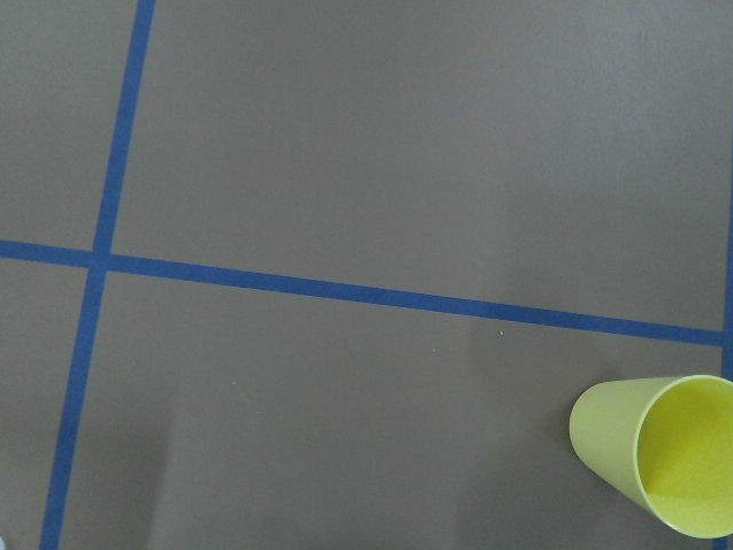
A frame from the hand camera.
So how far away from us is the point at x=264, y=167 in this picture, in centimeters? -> 32.1cm.
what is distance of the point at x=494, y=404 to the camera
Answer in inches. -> Close to 12.8in.
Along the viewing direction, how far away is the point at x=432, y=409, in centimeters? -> 32.0cm, roughly.
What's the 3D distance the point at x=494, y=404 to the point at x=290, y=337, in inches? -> 5.1in
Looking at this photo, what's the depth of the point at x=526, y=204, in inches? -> Maybe 13.3in.
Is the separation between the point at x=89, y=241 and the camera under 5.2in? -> nope
